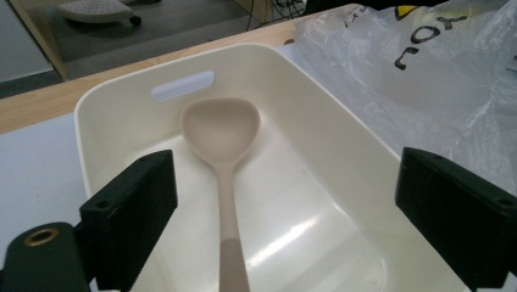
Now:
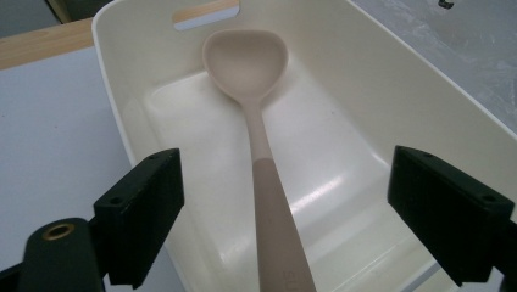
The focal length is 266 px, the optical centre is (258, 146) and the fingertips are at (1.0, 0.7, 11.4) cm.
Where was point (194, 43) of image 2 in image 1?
[172, 111]
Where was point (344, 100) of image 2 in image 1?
[313, 160]
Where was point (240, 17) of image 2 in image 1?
[215, 87]
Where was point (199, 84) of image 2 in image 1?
[176, 148]
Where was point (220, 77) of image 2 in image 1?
[196, 142]
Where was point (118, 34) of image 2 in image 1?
[100, 112]
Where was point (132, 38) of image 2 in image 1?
[113, 113]
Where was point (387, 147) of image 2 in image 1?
[352, 205]
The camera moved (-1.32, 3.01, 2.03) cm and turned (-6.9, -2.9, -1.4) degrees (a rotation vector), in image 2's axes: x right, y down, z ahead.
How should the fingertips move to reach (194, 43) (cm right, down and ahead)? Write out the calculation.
In image 1: (172, 111)
Lens distortion: small
Without the rotation = (172, 111) rotated by (6.9, 2.9, 1.4) degrees = (186, 77)
Shift in y = 77 − 43 = 34 px
Pixels from centre = 77 − 146 = -69 px
Depth = (focal length × move down − pixels from centre × move ahead) / shift = (266 × 3.01 − (-69) × 2.03) / 34 = (800.66 − (-140.07)) / 34 = 940.73 / 34 = 27.7 cm
Right of the camera = (x − centre x) × depth / focal length = (194 − 258) × 27.7 / 266 = -6.7 cm
Down from the camera = (y − centre y) × depth / focal length = (43 − 146) × 27.7 / 266 = -10.7 cm
Offset = (right, down, depth) − fingertips = (-6.7, -10.7, 27.7) − (1.0, 0.7, 11.4) = (-7.7, -11.4, 16.3) cm
Between the fingers? no
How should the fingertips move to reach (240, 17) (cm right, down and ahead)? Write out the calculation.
In image 1: (215, 87)
Lens distortion: small
Without the rotation = (215, 87) rotated by (6.9, 2.9, 1.4) degrees = (229, 52)
Shift in y = 52 − 17 = 35 px
Pixels from centre = 52 − 146 = -94 px
Depth = (focal length × move down − pixels from centre × move ahead) / shift = (266 × 3.01 − (-94) × 2.03) / 35 = (800.66 − (-190.82)) / 35 = 991.48 / 35 = 28.3 cm
Right of the camera = (x − centre x) × depth / focal length = (240 − 258) × 28.3 / 266 = -1.9 cm
Down from the camera = (y − centre y) × depth / focal length = (17 − 146) × 28.3 / 266 = -13.7 cm
Offset = (right, down, depth) − fingertips = (-1.9, -13.7, 28.3) − (1.0, 0.7, 11.4) = (-2.9, -14.4, 16.9) cm
Between the fingers? no
